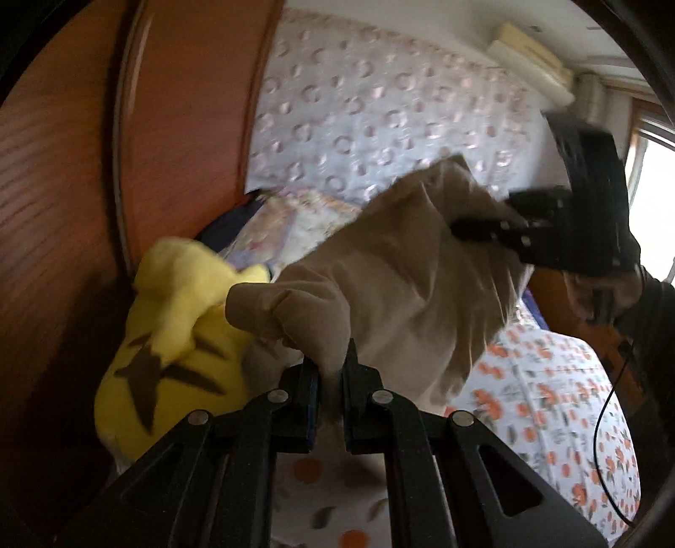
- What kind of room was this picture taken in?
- A bedroom
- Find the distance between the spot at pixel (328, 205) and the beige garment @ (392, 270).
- 1.08 m.
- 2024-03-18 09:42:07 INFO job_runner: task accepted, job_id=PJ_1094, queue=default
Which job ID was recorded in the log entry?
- The job ID recorded is PJ_1094.
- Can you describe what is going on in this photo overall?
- A wrist or gripper camera looks out over a bedroom, where a piece of tan fabric is stretched between the near gripper's black jaws and a second black gripper on the right, with a hand near it. A yellow plush toy with brown markings sits on the left beside brown wooden panels. Behind are a bed with patterned bedding, a silvery wall with a circle pattern and a bright window.
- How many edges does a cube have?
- Twelve edges
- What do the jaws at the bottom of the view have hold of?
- They are holding a piece of tan fabric.
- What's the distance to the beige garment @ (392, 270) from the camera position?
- 0.15 m.
